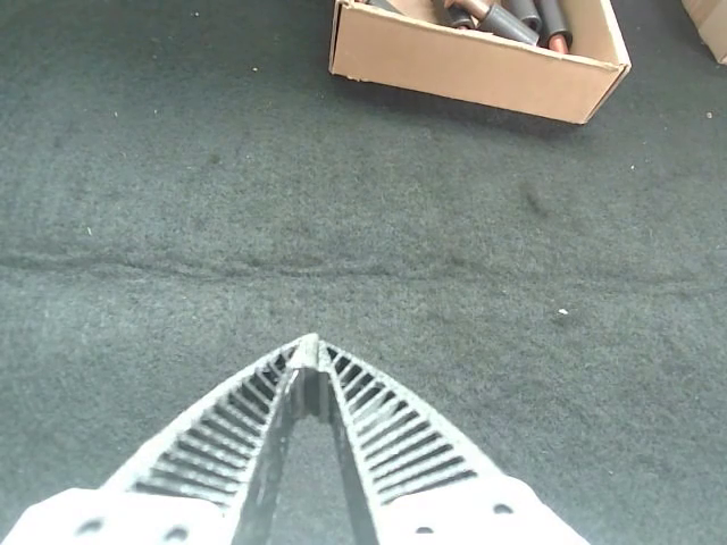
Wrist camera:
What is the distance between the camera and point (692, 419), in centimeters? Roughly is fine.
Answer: About 22 centimeters
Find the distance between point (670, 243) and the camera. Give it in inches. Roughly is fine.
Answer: About 10 inches
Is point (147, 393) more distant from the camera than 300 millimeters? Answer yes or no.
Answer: No
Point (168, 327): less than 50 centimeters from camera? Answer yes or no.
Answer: Yes
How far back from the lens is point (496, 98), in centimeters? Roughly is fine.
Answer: About 29 centimeters
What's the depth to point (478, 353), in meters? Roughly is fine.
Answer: About 0.21 meters
